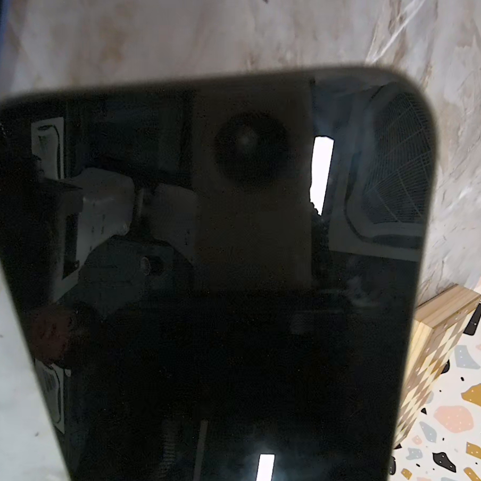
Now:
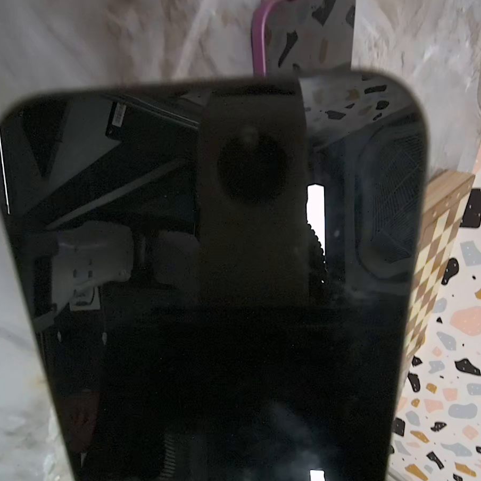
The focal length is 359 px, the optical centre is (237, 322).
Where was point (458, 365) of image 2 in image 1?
[435, 457]
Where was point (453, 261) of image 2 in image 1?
[448, 362]
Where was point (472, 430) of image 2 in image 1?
out of view
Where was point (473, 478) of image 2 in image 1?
out of view
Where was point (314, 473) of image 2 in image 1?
moved
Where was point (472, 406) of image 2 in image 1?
out of view
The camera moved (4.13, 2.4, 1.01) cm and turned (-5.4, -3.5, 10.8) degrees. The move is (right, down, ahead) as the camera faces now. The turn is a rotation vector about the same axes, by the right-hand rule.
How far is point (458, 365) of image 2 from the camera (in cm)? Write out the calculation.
Same point in image 1: (435, 457)
Lens distortion: small, but non-square pixels can throw off triangulation
Depth ≈ 65.1 cm
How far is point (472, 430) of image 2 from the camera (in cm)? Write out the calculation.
Same point in image 1: out of view, so can't triangulate
Depth ≈ 69.2 cm
